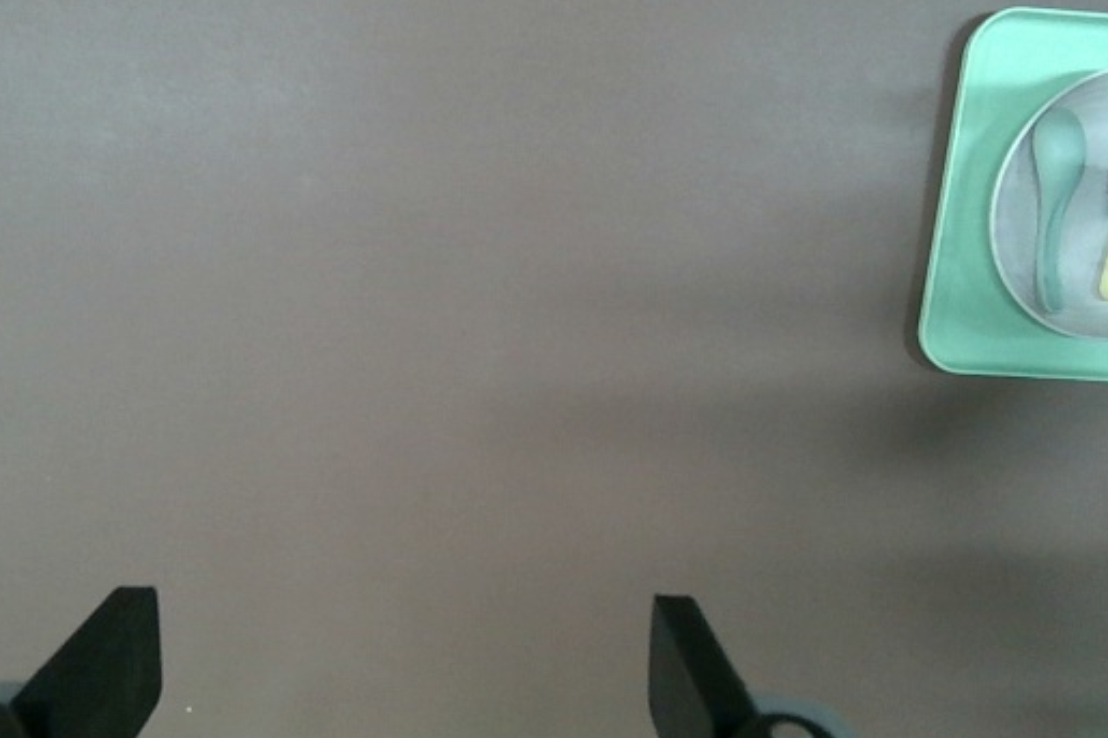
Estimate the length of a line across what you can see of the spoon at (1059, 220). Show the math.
Physical size ≈ 14.7 cm
Opposite edges: (1059, 108), (1059, 308)
Size in pixels = 308 - 108 = 200 px
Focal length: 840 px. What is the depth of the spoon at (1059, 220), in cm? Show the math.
Distance = focal length * physical size / size in pixels = 840 * 14.7 / 200 = 61.7 cm
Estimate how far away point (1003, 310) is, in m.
0.627
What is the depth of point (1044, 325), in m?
0.629
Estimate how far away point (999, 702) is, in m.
0.690
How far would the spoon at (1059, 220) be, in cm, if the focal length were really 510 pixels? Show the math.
Distance = focal length * physical size / size in pixels = 510 * 14.7 / 200 = 37.5 cm
